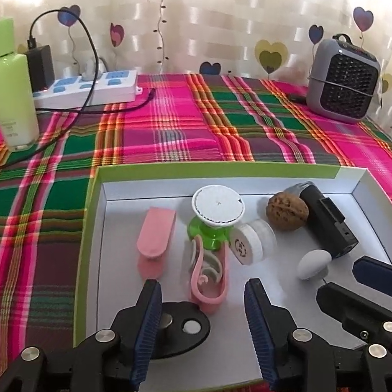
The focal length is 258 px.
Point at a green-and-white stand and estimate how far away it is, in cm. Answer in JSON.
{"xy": [217, 208], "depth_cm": 15.8}
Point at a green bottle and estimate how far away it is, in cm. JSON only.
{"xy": [10, 95], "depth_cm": 18.4}
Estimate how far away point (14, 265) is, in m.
0.150
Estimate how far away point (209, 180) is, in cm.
19.4
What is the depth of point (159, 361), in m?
0.126
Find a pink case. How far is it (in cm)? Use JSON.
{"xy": [156, 233], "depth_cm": 15.1}
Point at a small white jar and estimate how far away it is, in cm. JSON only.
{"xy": [250, 246], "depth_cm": 15.2}
